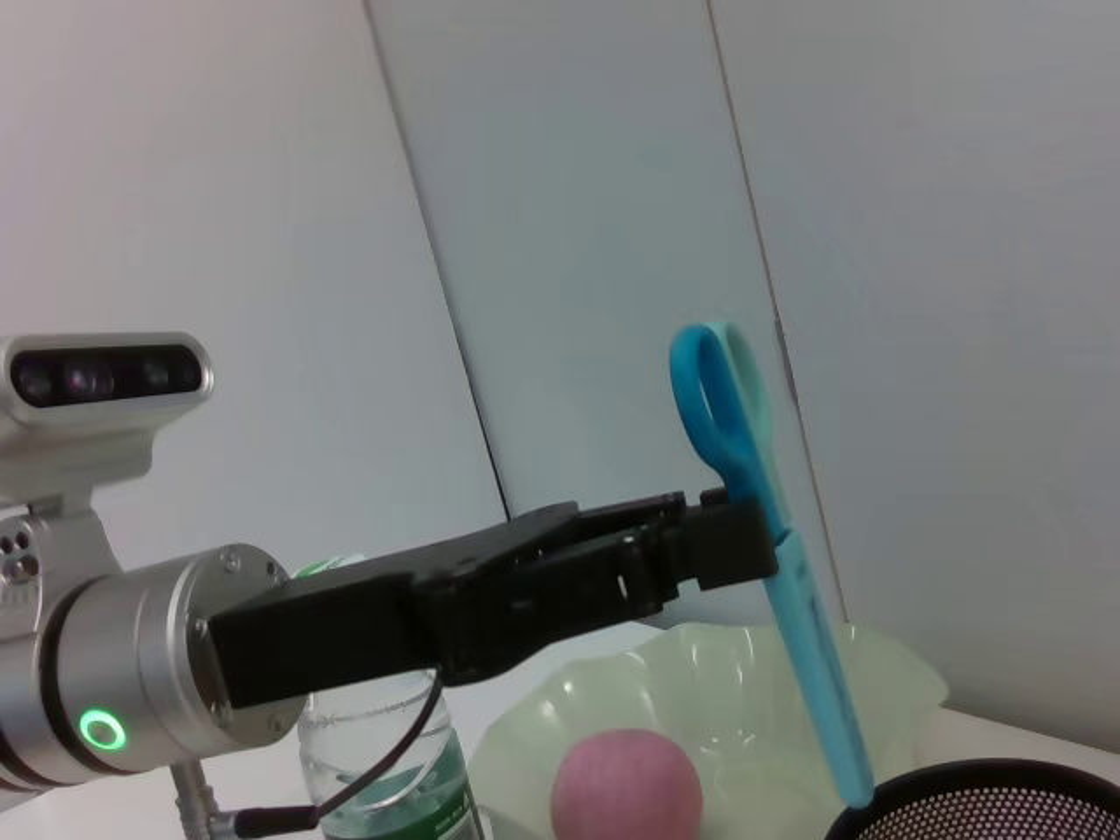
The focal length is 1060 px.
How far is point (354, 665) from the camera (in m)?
0.244
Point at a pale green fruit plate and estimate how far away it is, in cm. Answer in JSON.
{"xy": [770, 692], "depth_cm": 55.1}
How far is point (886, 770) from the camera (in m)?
0.437
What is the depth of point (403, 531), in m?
0.886
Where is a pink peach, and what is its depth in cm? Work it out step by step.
Location: (629, 790)
Opposite edges: (553, 784), (699, 784)
Size in the image = 699 − 553 = 146 px
Actual size ≈ 6.3 cm
Distance from the camera = focal length × actual size / size in the image = 1060 × 6.3 / 146 = 45.7 cm
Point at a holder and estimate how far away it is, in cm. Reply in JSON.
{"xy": [998, 804], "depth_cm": 30.4}
